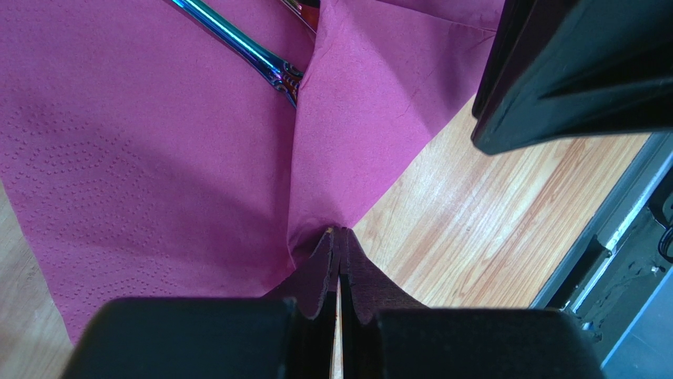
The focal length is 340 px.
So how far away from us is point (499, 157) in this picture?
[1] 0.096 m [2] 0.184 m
[2]

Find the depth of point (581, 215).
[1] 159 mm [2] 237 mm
[2]

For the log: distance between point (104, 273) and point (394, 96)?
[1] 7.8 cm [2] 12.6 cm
[2]

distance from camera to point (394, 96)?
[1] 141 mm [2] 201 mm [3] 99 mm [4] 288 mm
[1]

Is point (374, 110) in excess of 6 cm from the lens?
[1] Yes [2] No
[1]

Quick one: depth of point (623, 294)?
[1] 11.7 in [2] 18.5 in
[1]

